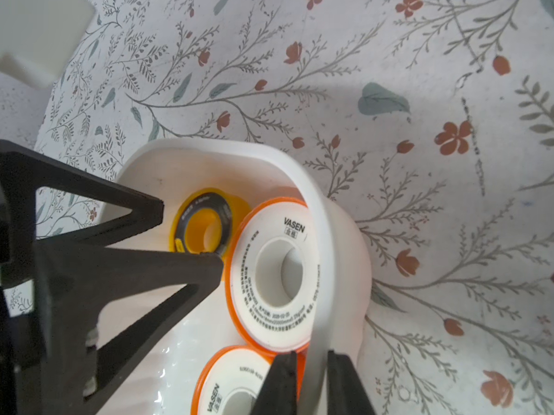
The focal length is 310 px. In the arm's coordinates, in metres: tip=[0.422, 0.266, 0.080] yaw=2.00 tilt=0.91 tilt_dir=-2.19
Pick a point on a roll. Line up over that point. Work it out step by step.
Roll: pixel (273, 261)
Spot straight below the gripper: (313, 373)
Error right in the image: about -0.053 m
Error up in the image: about 0.038 m
Image right, in the arm's axes = (cos(yaw), sin(yaw)) = (cos(2.00), sin(2.00)) = (-0.416, 0.909)
Image up, in the arm's axes = (-sin(yaw), cos(yaw)) = (-0.909, -0.416)
Move = error right * image right + error up * image up = -0.053 * (-0.416, 0.909) + 0.038 * (-0.909, -0.416) = (-0.012, -0.064) m
Target = tip + move = (0.422, 0.266) + (-0.012, -0.064) = (0.410, 0.202) m
Length of the move = sqrt((-0.012)^2 + (-0.064)^2) = 0.065 m
Lined up already (within 0.02 m)? 0.065 >= 0.02, so no
